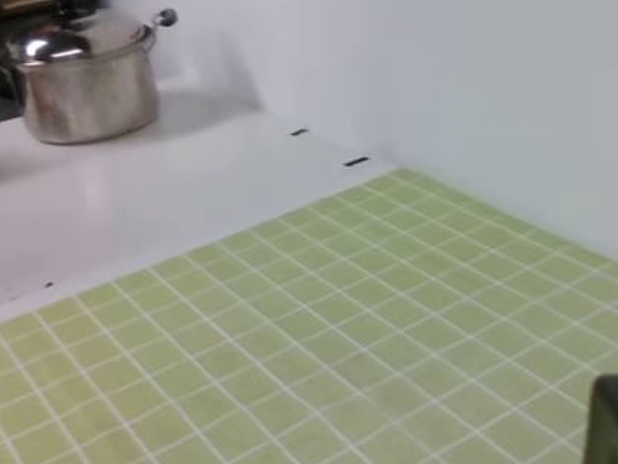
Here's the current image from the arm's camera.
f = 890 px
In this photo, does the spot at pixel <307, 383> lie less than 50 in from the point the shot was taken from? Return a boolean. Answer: True
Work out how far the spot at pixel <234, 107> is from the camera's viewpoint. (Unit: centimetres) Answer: That's 142 cm.
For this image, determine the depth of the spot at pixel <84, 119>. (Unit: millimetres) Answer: It's about 1330 mm away.
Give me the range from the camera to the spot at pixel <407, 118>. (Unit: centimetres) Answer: It's 107 cm away.
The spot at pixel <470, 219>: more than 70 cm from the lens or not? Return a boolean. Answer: True
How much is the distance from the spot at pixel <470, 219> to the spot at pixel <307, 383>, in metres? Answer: Close to 0.32 m.
